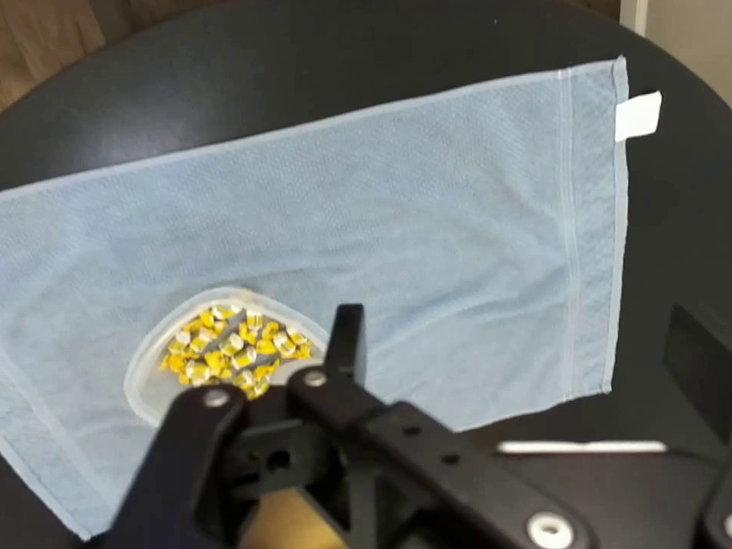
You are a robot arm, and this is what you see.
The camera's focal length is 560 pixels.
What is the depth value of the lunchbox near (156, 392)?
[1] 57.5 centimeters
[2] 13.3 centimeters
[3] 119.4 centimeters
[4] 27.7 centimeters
1

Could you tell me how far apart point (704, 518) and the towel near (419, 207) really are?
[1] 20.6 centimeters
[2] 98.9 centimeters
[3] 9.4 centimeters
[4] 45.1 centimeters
4

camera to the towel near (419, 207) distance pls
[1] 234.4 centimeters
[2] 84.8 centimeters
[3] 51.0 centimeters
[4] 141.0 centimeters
3

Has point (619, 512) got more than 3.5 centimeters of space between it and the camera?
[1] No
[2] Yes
2

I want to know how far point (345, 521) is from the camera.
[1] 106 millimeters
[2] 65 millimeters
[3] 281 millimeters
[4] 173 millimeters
1

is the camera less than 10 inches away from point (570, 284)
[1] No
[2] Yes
1

